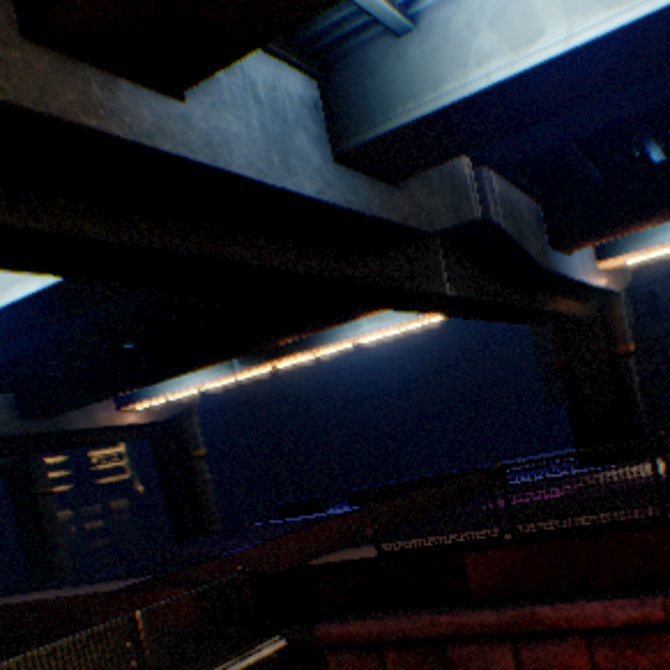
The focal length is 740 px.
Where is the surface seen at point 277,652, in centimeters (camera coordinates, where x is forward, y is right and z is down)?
(1298, -107, 590)

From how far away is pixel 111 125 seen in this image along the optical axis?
9209 mm

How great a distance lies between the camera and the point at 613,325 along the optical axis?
3075 centimetres

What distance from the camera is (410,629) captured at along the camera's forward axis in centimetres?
1123

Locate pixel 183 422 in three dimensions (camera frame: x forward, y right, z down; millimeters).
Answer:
(45107, -8783, 5608)

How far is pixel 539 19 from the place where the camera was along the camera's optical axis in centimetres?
1111

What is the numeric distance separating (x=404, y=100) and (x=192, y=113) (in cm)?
355

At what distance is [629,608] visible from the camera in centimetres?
927

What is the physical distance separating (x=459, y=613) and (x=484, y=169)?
11.9 metres

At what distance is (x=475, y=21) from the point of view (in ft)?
38.3

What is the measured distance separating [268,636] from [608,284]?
67.2ft

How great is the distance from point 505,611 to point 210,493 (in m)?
36.6

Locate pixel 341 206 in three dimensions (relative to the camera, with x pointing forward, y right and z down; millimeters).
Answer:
(12877, 201, -1971)

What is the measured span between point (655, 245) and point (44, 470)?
1739 inches

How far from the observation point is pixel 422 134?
41.9 feet

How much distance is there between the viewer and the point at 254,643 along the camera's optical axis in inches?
479

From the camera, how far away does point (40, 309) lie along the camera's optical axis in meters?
18.9
